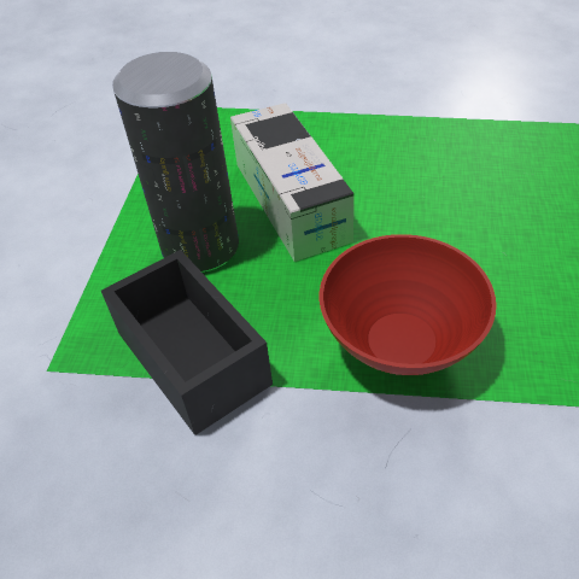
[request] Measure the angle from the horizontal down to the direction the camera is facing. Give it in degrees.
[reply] 48 degrees
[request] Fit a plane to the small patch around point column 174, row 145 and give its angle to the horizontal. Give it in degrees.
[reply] 90 degrees
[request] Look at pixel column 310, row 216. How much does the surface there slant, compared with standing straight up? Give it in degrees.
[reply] 0 degrees
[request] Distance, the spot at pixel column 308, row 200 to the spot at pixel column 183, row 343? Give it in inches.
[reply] 4.7 in
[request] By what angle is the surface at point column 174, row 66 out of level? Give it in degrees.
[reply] 0 degrees
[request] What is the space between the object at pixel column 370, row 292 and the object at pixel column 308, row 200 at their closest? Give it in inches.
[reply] 1.6 in
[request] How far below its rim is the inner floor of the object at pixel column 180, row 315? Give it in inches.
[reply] 1.4 in
